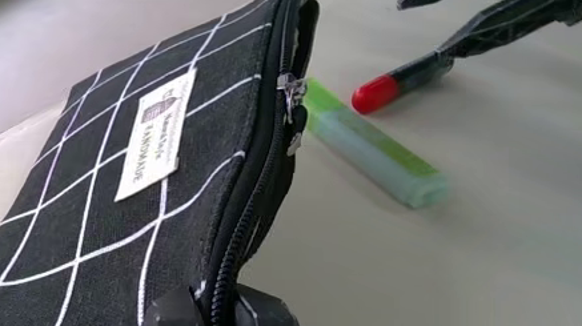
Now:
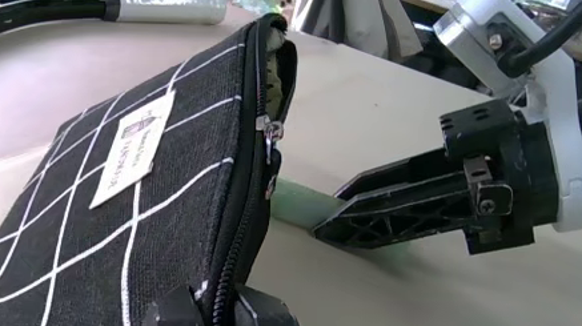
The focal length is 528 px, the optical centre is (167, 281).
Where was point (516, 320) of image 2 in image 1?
[545, 231]
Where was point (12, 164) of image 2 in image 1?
[41, 123]
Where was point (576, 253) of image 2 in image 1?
out of view
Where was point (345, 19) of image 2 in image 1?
out of view
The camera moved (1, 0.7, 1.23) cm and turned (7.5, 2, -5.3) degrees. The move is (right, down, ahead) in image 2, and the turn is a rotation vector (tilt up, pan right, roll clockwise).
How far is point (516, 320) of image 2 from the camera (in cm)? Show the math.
Match in image 1: (545, 231)
Lens distortion: too large to triangulate
Depth ≈ 24.2 cm
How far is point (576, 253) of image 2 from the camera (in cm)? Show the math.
Match in image 1: out of view, so can't triangulate
Depth ≈ 31.0 cm
